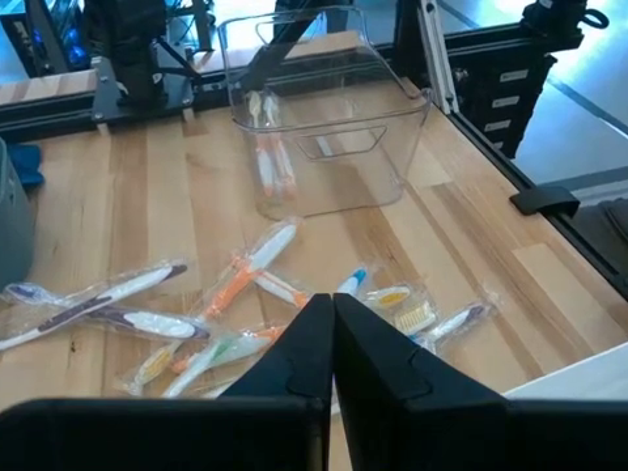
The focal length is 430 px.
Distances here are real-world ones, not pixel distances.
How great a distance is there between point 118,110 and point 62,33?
5.006ft

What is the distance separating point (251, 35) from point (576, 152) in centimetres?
179.3

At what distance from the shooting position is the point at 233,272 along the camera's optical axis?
36.0 centimetres

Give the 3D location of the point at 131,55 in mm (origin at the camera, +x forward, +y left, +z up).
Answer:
(486, 214, 210)

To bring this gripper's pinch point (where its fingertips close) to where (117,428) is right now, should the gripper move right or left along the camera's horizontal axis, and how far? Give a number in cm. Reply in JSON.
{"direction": "left", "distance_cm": 2.2}

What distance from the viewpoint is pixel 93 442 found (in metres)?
0.034

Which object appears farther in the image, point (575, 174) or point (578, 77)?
point (578, 77)

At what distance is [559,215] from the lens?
402mm

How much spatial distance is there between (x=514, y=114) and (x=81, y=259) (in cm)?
65.5

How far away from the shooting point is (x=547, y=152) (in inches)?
73.10

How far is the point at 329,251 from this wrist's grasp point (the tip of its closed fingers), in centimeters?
26.5

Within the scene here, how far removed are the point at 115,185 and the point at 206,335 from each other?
0.230m

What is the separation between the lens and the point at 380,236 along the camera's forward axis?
0.387m

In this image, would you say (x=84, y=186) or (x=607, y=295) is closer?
(x=607, y=295)

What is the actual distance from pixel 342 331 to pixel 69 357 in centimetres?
29.8

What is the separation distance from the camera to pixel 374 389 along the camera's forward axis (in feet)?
0.226

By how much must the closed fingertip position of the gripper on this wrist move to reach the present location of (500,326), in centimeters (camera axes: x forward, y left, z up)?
(20.9, -13.2, -4.8)

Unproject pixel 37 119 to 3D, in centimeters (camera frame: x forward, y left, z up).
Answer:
(52.5, 35.4, 14.8)

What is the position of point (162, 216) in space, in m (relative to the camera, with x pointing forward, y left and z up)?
(0.414, 0.150, 0.019)

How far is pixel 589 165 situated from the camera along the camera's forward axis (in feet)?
5.873

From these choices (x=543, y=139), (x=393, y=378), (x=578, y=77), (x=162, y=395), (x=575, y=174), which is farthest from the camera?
(x=578, y=77)

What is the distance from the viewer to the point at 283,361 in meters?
0.068

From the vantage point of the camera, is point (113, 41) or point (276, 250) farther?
point (113, 41)

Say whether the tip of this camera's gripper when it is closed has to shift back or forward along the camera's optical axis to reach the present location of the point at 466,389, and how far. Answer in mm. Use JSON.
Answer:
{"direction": "back", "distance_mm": 49}

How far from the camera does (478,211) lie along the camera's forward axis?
40.6 centimetres

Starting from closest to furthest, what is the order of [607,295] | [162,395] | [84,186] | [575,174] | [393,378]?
[393,378] < [162,395] < [607,295] < [84,186] < [575,174]

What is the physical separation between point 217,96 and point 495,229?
37.8cm
